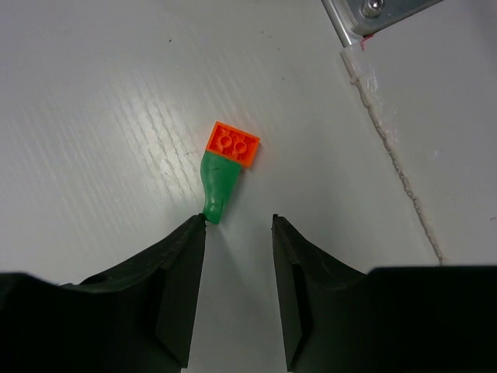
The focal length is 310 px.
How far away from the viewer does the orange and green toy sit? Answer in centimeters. 15.7
